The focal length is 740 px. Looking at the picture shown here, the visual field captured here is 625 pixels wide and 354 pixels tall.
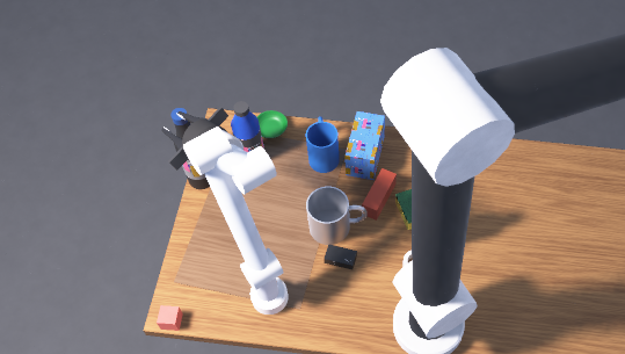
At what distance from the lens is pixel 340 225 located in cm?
146.9

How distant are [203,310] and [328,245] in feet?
0.915

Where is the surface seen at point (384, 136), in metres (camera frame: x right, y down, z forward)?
(0.163, -0.092, 1.660)

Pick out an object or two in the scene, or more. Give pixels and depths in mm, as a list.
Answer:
- mug [331, 210]: 1563 mm
- bowl [271, 123]: 1694 mm
- box [340, 257]: 1485 mm

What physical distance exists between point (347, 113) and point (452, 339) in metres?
1.442

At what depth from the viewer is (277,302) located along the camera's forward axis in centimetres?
142.7

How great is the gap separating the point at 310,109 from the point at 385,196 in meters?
1.217

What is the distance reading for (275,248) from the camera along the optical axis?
60.17 inches

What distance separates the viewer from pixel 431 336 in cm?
126.6

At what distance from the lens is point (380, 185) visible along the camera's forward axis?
5.071 feet

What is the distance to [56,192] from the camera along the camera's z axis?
259.1cm

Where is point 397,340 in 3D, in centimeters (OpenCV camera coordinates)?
(16.3, 31.5, 140.1)

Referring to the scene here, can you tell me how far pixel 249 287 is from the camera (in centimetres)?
148.6

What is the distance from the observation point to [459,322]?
128.6cm
